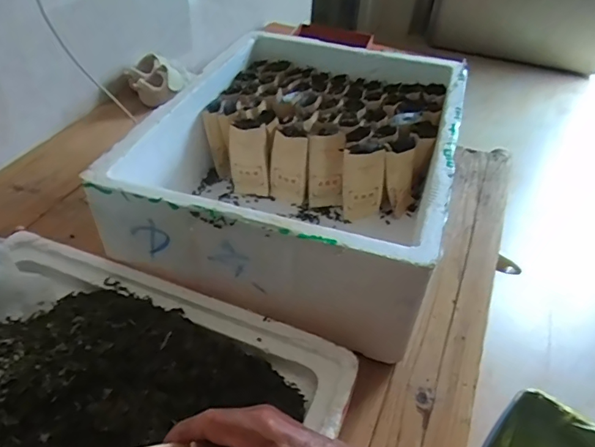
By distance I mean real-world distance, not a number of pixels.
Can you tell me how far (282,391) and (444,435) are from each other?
168 mm

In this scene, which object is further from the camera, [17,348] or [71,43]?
[71,43]

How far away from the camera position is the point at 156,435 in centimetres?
41.0

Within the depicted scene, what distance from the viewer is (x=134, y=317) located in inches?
17.86

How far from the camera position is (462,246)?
2.180 ft

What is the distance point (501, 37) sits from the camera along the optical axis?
247.4cm

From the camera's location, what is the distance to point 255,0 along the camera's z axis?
143.1cm

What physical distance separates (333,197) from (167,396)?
362mm

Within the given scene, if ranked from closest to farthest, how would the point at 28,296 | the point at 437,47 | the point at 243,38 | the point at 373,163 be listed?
the point at 28,296 < the point at 373,163 < the point at 243,38 < the point at 437,47

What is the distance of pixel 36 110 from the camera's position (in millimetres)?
783

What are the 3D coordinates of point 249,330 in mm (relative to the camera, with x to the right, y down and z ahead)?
(-50, 112, 499)

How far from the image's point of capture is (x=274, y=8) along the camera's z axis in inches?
56.18

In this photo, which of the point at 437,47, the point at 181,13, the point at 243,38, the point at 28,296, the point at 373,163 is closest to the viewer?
the point at 28,296

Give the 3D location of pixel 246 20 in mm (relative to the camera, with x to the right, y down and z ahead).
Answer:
(-156, -626, 1470)

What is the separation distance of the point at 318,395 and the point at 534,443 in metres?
0.59

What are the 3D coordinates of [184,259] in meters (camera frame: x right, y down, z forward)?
(-0.122, 0.039, 0.518)

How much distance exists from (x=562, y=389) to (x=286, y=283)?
1.10m

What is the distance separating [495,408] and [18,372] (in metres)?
1.05

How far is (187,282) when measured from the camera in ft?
1.78

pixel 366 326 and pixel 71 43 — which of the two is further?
pixel 71 43

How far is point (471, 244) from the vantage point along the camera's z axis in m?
0.68

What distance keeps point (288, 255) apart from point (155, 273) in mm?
177

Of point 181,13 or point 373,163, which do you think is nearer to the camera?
point 373,163
